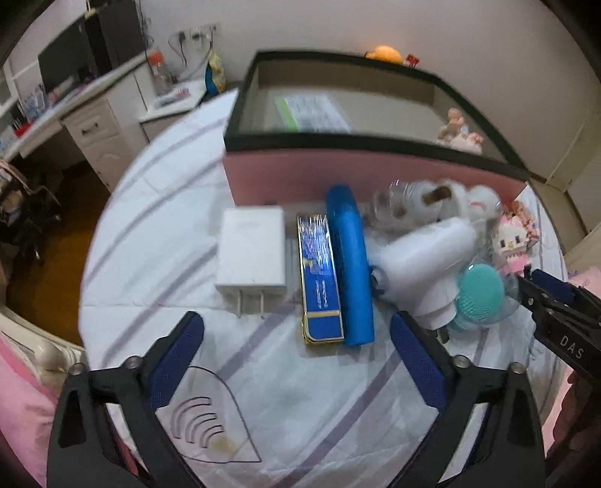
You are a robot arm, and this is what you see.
Find which of the white charger at (251, 265) and the small bottle at (161, 78) lies farther from the camera.
small bottle

4 cm wide hole, the blue tube at (345, 222) pass or not
yes

Report the depth value at the blue tube at (345, 222). Report lengths in cm. A rough figure will do.
13

